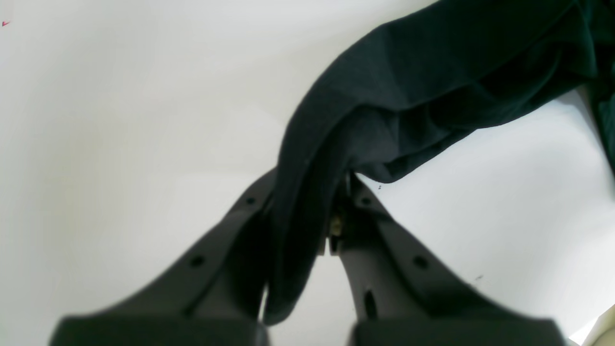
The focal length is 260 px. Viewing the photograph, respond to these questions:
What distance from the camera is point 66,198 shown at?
166 mm

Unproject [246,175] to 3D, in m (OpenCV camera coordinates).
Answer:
(-0.046, -0.001, 0.181)

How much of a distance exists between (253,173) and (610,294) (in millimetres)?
358

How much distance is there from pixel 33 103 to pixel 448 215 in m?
0.30

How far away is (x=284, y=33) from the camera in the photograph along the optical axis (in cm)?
17.6

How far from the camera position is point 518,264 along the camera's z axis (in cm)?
22.6

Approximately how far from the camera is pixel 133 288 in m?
0.18

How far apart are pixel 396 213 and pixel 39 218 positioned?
0.24 meters

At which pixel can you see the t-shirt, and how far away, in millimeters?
[432,72], 176 millimeters

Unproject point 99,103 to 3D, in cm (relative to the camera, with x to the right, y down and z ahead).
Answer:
(-13.6, -4.6, 16.4)

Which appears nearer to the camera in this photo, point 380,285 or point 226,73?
point 380,285

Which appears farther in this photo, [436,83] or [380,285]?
[436,83]

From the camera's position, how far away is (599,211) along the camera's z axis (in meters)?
0.23

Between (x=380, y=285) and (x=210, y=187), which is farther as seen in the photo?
(x=210, y=187)

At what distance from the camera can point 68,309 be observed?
0.17m

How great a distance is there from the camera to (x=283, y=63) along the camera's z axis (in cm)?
17.8

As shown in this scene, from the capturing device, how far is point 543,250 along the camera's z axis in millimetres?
228

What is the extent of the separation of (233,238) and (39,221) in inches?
7.12
